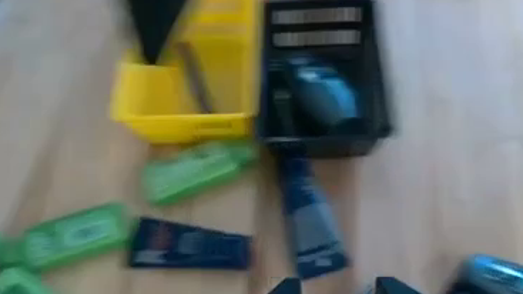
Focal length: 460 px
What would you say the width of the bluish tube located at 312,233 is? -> 3.8cm
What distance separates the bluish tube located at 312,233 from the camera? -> 36.8cm
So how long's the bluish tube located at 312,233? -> 10.0cm
